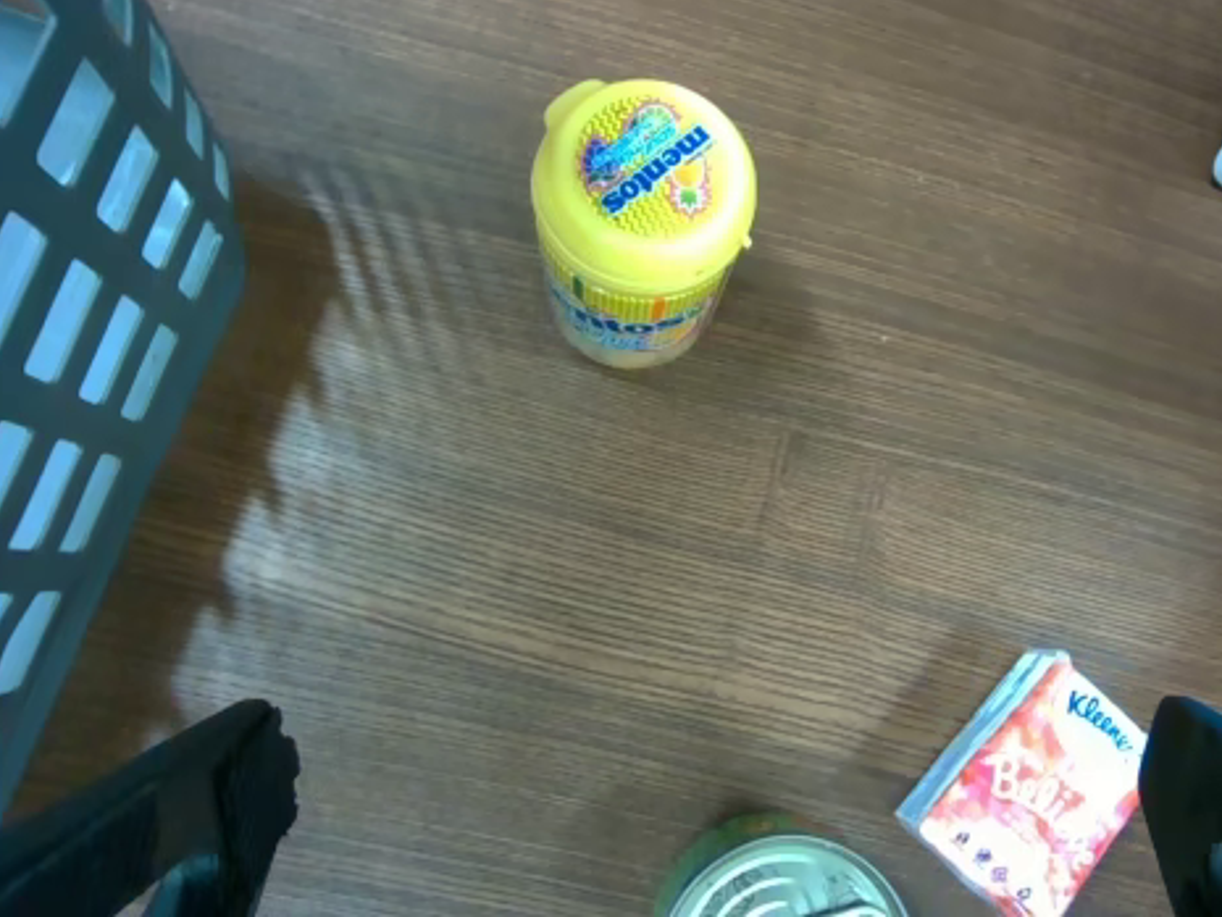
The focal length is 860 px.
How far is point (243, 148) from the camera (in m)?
0.291
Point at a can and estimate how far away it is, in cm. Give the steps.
Location: (645, 182)
Endpoints: (537, 223), (750, 223)
Size in pixels = 750 - 537 = 213 px
Real size ~ 5.3 cm
Depth = focal length * real size / size in pixels = 860 * 5.3 / 213 = 21.4 cm
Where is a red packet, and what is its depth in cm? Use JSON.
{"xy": [1018, 807], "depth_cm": 25.4}
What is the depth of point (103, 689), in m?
0.252
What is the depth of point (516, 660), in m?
0.271
